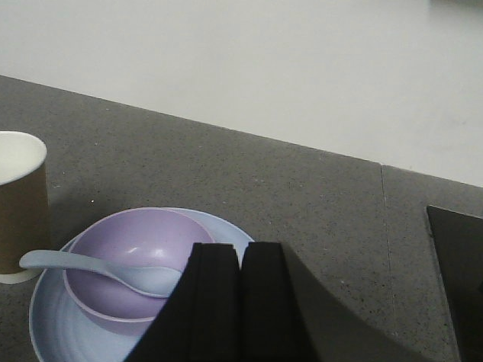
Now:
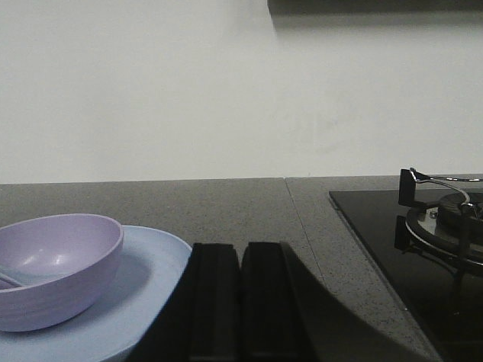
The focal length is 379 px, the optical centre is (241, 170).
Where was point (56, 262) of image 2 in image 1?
[156, 253]
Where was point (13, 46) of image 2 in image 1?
out of view
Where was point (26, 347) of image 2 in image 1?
[125, 348]
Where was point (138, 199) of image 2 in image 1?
[229, 159]
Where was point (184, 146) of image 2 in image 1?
[284, 107]
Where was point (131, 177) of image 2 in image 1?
[225, 124]
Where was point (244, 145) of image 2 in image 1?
[348, 122]
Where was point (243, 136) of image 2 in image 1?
[350, 111]
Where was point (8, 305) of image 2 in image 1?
[116, 327]
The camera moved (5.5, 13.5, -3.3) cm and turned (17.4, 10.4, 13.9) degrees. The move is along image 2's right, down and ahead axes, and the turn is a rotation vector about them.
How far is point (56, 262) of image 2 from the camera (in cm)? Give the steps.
Match in image 1: (156, 253)
Lens distortion: small
Corrected for the turn = (156, 253) rotated by (-17.4, -10.4, -13.9) degrees = (106, 428)
Shift in y = 428 - 262 = 166 px
Pixels from centre = 428 - 170 = 258 px
Depth = (focal length × move down - pixels from centre × move ahead) / shift = (379 × 13.5 - 258 × (-3.3)) / 166 = (5116.5 - (-851.4)) / 166 = 5967.9 / 166 = 36.0 cm
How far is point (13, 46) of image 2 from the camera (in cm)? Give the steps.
Match in image 1: out of view, so can't triangulate
Depth ≈ 65.4 cm
